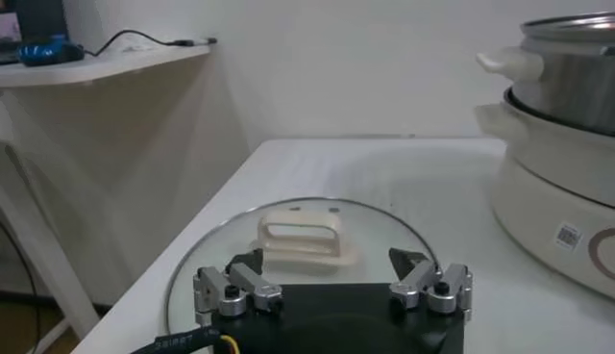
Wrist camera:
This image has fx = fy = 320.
Query: What is the depth value of the white handle seen at (300,238)? Answer in centimeters. Number only.
Result: 33
Query: Does the point at (479,258) or the point at (3,132) sit farther from the camera?
Result: point at (3,132)
Query: If I'm looking through this camera, how far away is the point at (311,145)? Answer in centimeters. Number only.
Result: 67
Query: Distance from camera to the point at (335,237): does it exceed 20 centimeters? Reply YES or NO.
Result: YES
